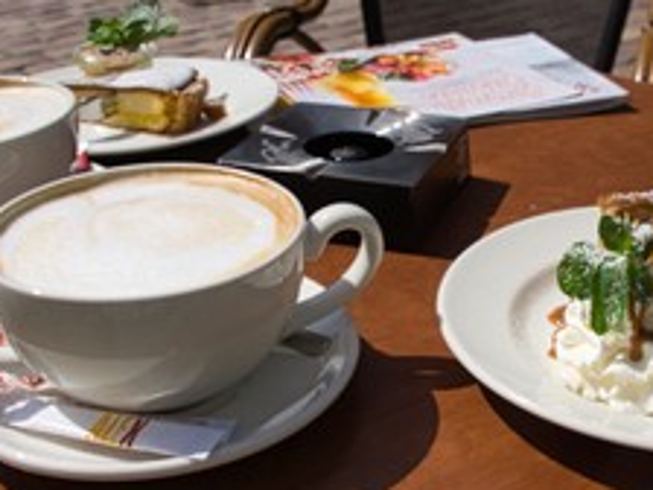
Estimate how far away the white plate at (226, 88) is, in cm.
75.8
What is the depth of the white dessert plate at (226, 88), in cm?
75.8
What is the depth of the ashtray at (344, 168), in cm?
63.8
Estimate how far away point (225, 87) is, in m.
0.747
